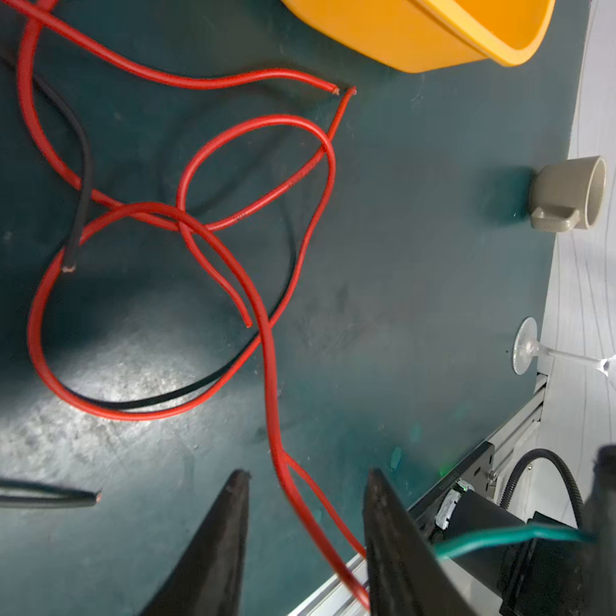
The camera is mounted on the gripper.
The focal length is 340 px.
In camera terms, does the TCP go up or down to point at the yellow bin seen at 418,35? Format: JSON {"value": "up"}
need to line the fingers up with the yellow bin seen at 418,35, which way, left or right? Format: JSON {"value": "right"}
